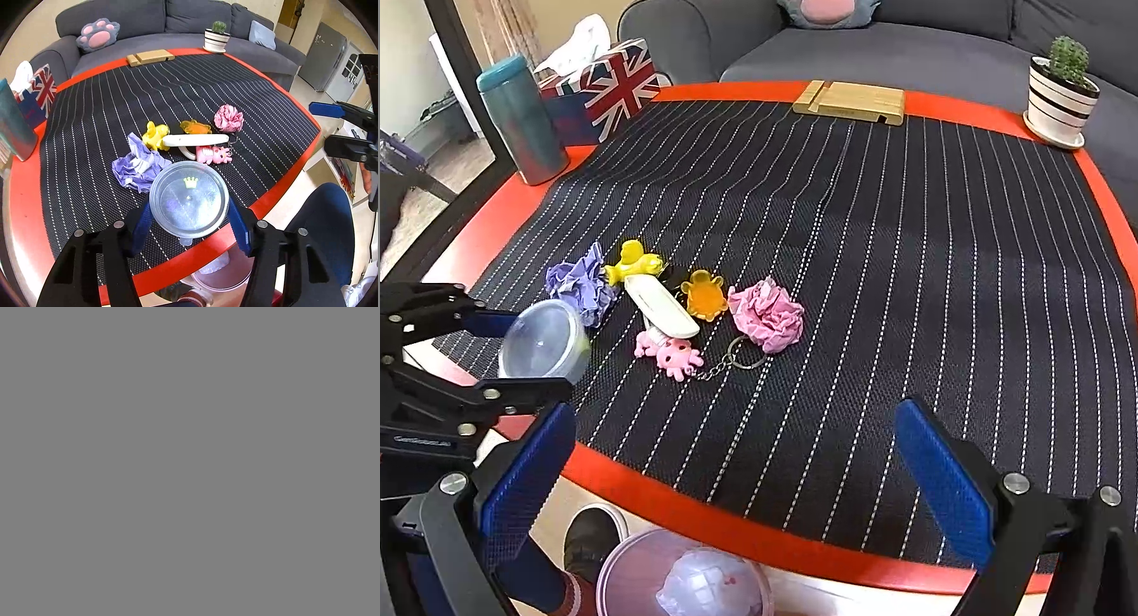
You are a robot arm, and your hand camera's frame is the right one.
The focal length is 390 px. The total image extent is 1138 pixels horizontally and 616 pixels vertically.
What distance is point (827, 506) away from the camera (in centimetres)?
17.3

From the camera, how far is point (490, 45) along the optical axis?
916 mm

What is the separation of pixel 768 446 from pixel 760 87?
46.7 cm

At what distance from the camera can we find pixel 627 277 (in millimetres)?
251

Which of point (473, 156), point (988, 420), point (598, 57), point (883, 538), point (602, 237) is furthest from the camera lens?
point (473, 156)

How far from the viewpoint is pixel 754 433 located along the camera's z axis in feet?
0.659

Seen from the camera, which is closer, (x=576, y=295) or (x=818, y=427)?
(x=818, y=427)

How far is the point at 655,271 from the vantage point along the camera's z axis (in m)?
0.261

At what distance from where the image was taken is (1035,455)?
0.166 m

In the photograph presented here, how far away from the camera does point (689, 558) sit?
1.702 ft

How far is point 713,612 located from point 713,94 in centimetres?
76.1

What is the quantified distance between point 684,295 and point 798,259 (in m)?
0.082

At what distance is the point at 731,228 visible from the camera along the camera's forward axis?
29.8 cm

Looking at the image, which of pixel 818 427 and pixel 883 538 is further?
pixel 818 427

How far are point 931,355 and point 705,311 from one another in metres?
0.140

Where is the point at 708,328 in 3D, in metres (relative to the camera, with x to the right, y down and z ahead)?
(-0.032, 0.013, 0.247)

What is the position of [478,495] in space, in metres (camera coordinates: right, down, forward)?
(-0.058, 0.041, 0.060)

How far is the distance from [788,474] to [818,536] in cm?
3.6

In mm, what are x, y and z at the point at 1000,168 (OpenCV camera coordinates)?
(243, -134, 316)

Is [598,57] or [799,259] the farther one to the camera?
[598,57]

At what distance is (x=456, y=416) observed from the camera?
13.6 centimetres

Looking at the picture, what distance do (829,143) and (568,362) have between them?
313mm

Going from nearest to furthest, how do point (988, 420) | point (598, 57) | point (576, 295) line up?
1. point (988, 420)
2. point (576, 295)
3. point (598, 57)
